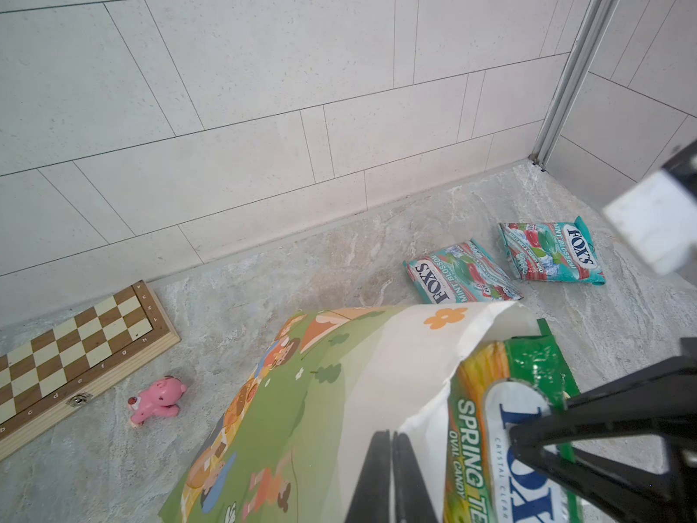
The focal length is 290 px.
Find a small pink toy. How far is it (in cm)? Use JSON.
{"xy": [156, 402], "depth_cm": 35.5}
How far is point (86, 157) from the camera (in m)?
0.373
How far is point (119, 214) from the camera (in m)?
0.432
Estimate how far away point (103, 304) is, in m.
0.434
